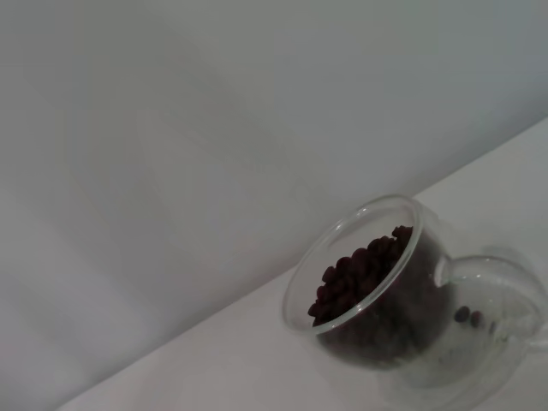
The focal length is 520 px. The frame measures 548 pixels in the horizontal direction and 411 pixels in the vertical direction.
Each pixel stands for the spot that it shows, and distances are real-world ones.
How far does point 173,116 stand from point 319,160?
13.2 centimetres

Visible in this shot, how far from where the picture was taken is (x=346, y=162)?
1.508 ft

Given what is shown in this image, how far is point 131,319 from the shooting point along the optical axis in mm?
579

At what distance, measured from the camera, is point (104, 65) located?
415mm

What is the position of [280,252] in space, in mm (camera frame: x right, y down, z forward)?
(1, 46, 521)

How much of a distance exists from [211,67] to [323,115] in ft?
0.326

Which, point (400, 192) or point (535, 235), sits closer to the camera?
point (535, 235)

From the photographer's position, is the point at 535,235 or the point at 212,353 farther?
the point at 212,353

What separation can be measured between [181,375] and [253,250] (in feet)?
0.482

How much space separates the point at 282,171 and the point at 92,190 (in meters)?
0.176

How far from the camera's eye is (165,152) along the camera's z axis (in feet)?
1.506

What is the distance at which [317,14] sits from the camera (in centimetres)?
38.7

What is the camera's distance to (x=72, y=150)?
45.8cm

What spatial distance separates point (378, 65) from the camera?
16.08 inches

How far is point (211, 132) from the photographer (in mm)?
447

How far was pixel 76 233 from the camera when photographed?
51.0 cm

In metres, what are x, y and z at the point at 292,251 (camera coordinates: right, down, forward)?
(0.013, 0.045, 0.520)

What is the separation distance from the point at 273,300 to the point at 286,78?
8.47 inches

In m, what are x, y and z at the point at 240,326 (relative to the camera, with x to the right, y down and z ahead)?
(-0.039, 0.119, 0.513)

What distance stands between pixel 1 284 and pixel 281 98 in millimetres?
359
